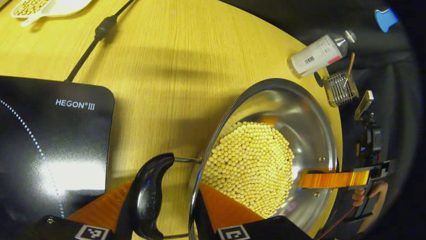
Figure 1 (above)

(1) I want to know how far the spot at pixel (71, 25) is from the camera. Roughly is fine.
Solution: 15 cm.
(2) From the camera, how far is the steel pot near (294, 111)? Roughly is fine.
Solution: 24 cm.
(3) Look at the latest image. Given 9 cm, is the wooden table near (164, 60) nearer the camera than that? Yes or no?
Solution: No.
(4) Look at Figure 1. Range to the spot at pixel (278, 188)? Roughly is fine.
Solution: 23 cm.
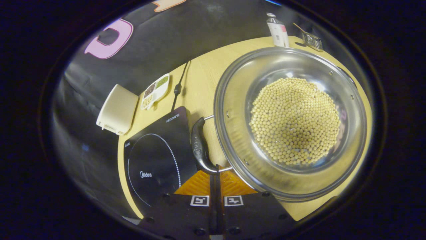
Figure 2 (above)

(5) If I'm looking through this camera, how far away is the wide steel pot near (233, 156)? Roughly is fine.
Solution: 12 cm.
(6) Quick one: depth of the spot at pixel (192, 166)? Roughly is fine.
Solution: 14 cm.
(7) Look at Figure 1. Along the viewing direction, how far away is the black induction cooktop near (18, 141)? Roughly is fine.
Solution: 7 cm.
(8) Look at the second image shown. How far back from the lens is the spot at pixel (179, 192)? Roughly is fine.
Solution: 8 cm.
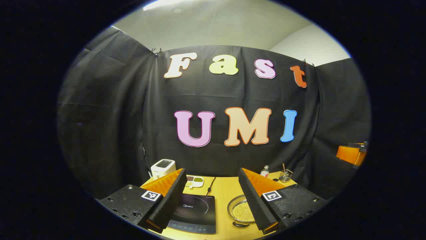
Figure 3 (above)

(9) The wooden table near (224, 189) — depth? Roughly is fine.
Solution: 58 cm.
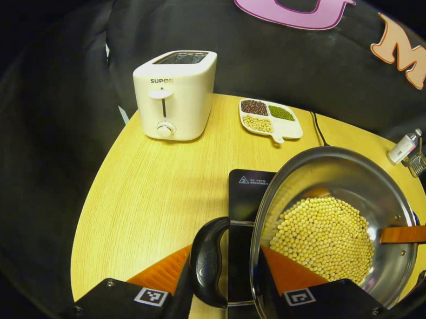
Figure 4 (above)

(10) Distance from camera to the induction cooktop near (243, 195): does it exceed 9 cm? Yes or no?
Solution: Yes.
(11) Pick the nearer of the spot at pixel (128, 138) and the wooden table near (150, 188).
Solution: The wooden table near (150, 188).
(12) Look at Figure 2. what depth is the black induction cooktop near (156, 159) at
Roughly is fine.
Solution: 17 cm.
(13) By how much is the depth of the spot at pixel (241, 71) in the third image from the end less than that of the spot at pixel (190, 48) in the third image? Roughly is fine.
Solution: 61 cm.
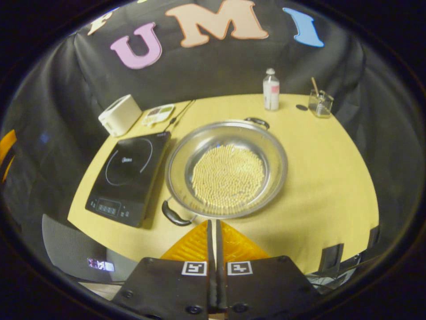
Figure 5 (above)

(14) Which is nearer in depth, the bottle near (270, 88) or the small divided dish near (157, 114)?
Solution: The bottle.
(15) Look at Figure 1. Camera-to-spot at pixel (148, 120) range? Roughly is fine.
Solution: 18 cm.
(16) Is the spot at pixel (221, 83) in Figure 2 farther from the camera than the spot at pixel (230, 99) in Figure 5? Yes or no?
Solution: No.
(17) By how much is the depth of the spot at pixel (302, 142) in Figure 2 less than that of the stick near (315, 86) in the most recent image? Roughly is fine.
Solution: 27 cm.
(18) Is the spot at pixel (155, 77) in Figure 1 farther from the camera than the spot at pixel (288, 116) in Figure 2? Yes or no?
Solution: Yes.
